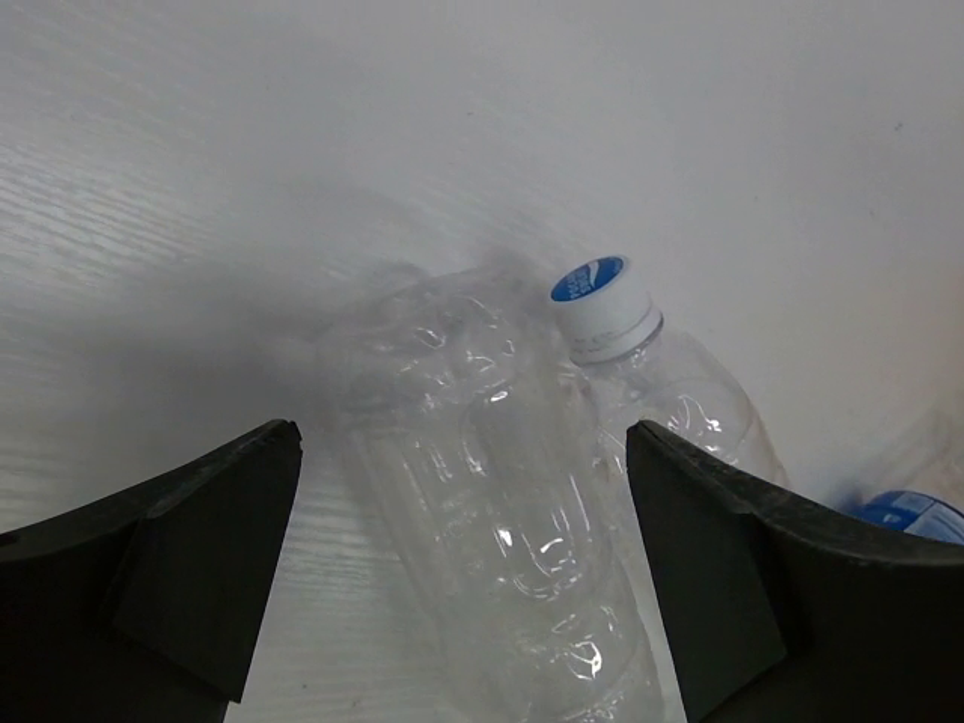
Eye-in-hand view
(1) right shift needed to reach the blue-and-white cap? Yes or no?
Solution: Yes
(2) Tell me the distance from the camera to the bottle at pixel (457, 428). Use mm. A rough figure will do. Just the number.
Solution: 201
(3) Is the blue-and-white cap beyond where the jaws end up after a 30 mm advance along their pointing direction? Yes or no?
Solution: Yes
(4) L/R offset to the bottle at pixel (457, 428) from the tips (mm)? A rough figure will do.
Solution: left by 4
